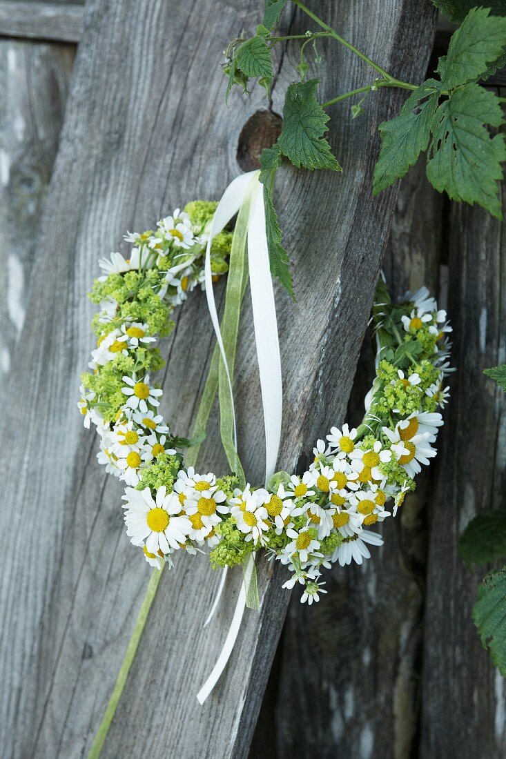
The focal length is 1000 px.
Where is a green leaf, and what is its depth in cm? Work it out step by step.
Position in the image: (405, 135)
Opposite edges: (375, 194), (433, 79)
Size in pixels = sqrt((433 - 375)^2 + (194 - 79)^2) = 129 px
Real size: about 6.5 cm
Distance = focal length * real size / size in pixels = 1000 * 6.5 / 129 = 50.4 cm
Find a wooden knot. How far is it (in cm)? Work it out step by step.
Position in the image: (257, 138)
Opposite edges: (241, 168), (270, 112)
Size in pixels = sqrt((270 - 241)^2 + (168 - 112)^2) = 63 px
Real size: about 3.9 cm
Distance = focal length * real size / size in pixels = 1000 * 3.9 / 63 = 61.9 cm
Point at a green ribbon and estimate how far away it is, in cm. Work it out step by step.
Position in the image: (193, 452)
Opposite edges: (97, 757), (252, 183)
Size in pixels = sqrt((252 - 97)^2 + (757 - 183)^2) = 595 px
Real size: about 35.6 cm
Distance = focal length * real size / size in pixels = 1000 * 35.6 / 595 = 59.8 cm
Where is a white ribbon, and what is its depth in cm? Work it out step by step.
Position in the image: (265, 361)
Opposite edges: (201, 703), (254, 172)
Size in pixels = sqrt((254 - 201)^2 + (703 - 172)^2) = 534 px
Real size: about 29.8 cm
Distance = focal length * real size / size in pixels = 1000 * 29.8 / 534 = 55.8 cm
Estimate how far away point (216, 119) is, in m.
0.64
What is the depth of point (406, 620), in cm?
71.8
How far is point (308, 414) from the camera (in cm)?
56.4
